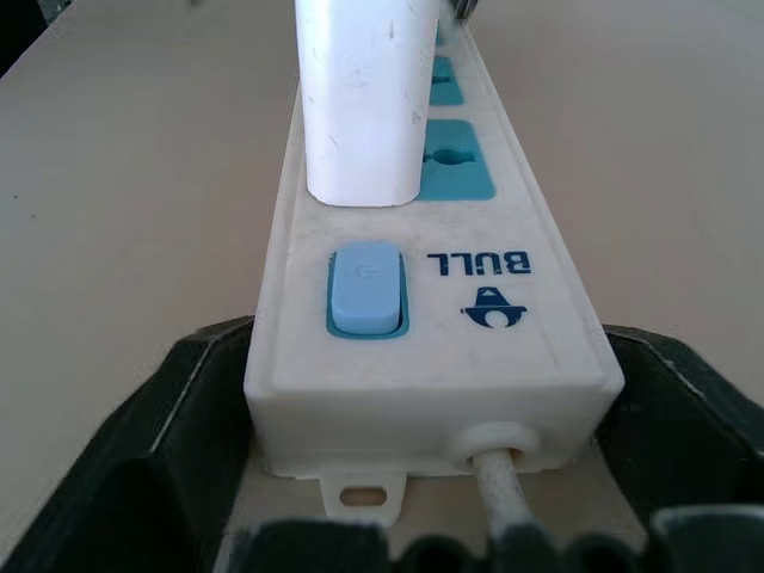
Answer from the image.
Prompt: To avoid crossing, the arm entering from the image's left edge should take which object, the small white squarish charger block at pixel <494, 358> or the small blue button at pixel <364, 303>?
a. the small blue button b. the small white squarish charger block
Response: a.

Prompt: Which side of the small blue button at pixel <364, 303> is the small white squarish charger block at pixel <494, 358> not on, left or right?
a. left b. right
Response: a.

